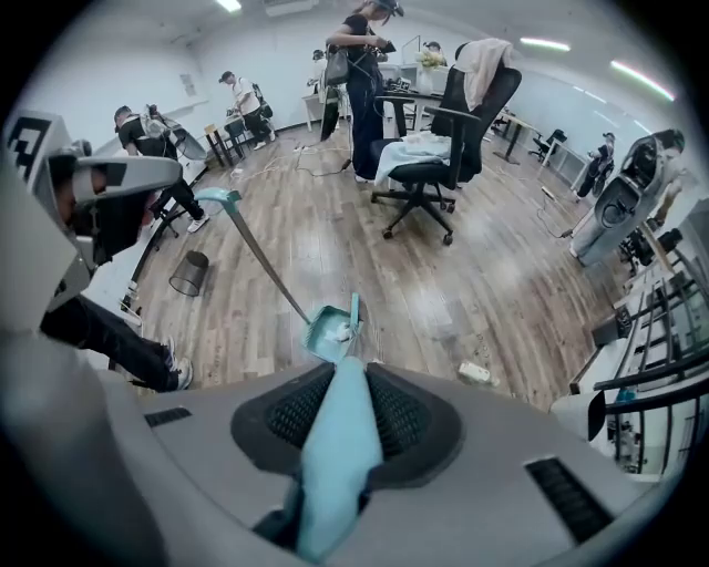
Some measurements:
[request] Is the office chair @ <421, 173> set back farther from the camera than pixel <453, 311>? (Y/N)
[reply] N.
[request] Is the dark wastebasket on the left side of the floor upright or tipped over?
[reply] Tipped over
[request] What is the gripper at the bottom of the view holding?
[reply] A teal handle
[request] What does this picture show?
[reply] A wide fisheye view from a gripper in a bright room with a wood floor, where several people stand or work among desks and chairs while cleaning tools are in use.
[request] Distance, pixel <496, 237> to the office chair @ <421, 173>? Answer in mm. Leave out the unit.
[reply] 853
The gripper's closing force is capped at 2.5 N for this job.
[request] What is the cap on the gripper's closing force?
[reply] 2.5 N
